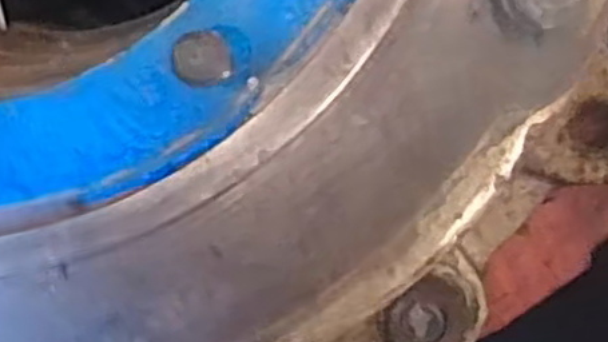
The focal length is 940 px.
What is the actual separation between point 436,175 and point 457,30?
0.035 m

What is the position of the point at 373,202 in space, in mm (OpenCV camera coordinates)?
(17, 8, 225)

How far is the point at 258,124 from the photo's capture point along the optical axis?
0.222 metres

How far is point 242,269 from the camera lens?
0.231 metres

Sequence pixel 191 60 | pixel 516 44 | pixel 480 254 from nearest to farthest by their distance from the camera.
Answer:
pixel 191 60 < pixel 516 44 < pixel 480 254

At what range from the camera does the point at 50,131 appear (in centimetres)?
23.2

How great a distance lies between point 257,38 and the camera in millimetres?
222

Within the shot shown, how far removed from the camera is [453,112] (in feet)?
0.719

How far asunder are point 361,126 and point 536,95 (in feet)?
0.138

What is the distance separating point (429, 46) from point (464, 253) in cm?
10.2

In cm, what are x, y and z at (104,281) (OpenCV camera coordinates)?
(-4.7, 2.6, 23.3)

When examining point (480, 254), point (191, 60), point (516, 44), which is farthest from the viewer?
point (480, 254)

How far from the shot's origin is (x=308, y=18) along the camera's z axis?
220mm

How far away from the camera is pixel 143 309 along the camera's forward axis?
233mm

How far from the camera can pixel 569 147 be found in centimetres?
28.8

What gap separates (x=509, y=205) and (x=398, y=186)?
8.7cm

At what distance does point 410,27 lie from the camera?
0.218 meters

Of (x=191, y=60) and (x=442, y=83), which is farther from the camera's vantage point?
(x=442, y=83)

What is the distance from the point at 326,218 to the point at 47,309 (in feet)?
0.232

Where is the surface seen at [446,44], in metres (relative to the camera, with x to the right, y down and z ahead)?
(0.034, -0.030, 0.217)

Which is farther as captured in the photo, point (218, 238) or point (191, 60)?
point (218, 238)

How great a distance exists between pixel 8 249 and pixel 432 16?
114mm

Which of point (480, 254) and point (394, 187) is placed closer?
point (394, 187)
